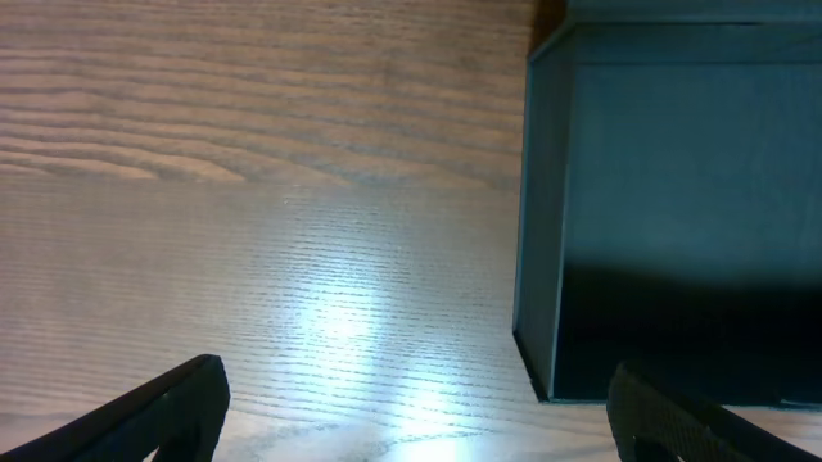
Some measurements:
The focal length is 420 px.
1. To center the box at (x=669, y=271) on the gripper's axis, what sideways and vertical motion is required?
Right 6.6 inches, then down 2.8 inches.
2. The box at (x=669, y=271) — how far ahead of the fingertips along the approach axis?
6.4 inches.
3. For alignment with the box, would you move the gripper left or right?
Right.
